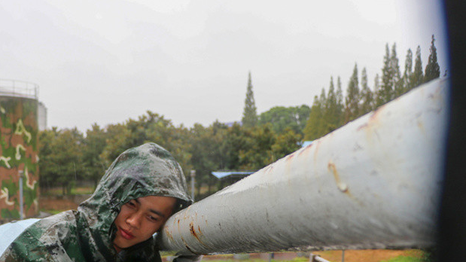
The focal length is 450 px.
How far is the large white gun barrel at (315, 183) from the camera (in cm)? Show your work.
Endpoints: (160, 247), (446, 100)
Physical size ~ 35.3 cm
Apparent size = sqrt((446 - 160)**2 + (247 - 100)**2) = 322 px
Depth = focal length * physical size / apparent size = 450 * 35.3 / 322 = 49.3 cm
